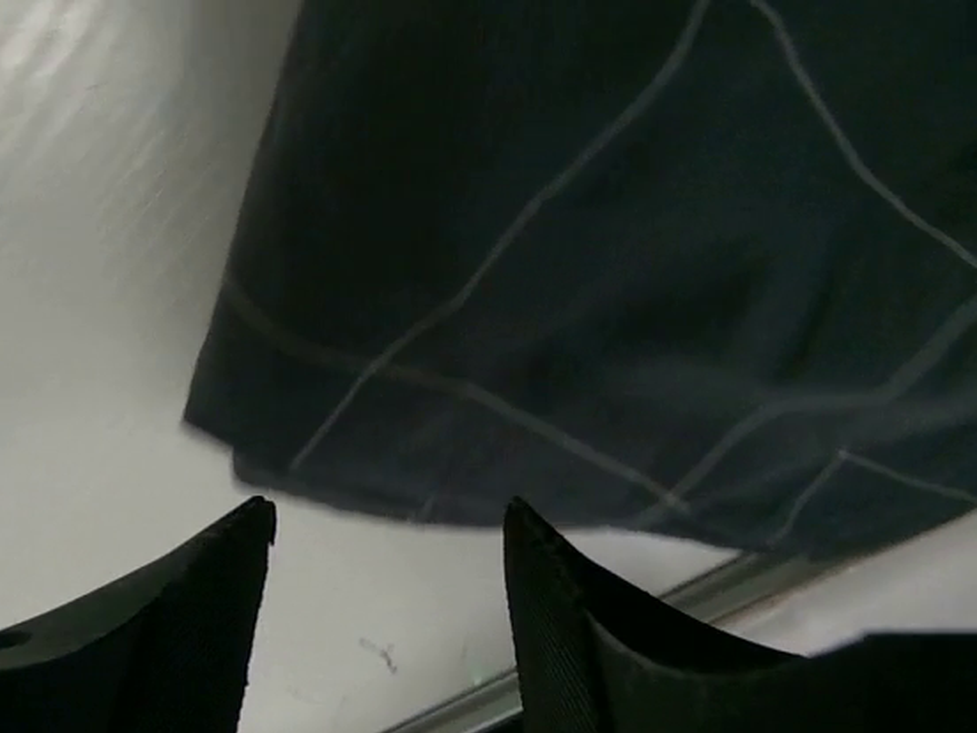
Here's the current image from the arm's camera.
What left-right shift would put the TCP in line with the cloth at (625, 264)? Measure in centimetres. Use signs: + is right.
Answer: 4.8
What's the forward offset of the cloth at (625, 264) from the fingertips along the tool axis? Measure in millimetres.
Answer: 30
